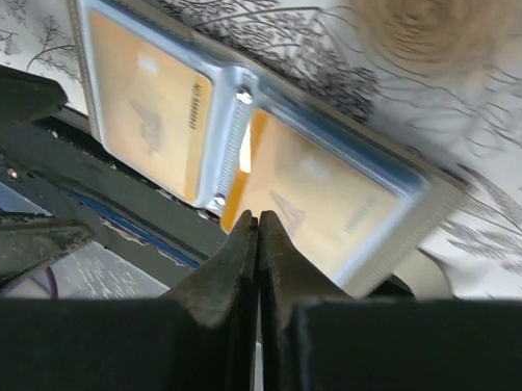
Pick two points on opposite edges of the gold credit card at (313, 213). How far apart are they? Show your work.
True size ≈ 5.5 cm
Opposite edges: (238, 166), (362, 244)
Apparent size = √((362 − 238)² + (244 − 166)²) = 146 px
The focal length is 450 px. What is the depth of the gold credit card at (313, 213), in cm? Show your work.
Distance = focal length × true size ÷ apparent size = 450 × 5.5 ÷ 146 = 17.0 cm
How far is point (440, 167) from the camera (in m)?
0.137
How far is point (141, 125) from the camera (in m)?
0.195
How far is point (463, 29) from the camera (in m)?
0.107
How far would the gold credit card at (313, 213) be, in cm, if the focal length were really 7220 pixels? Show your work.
Distance = focal length × true size ÷ apparent size = 7220 × 5.5 ÷ 146 = 272.0 cm
